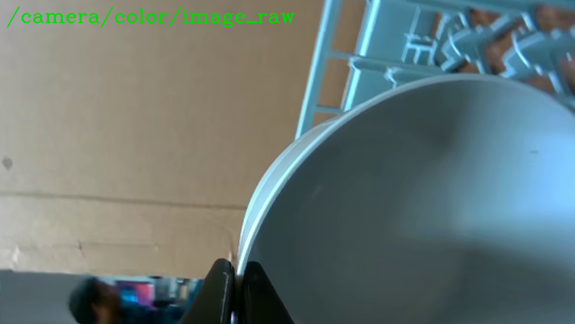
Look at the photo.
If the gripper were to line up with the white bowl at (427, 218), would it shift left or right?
Right.

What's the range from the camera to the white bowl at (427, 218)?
0.139 m.

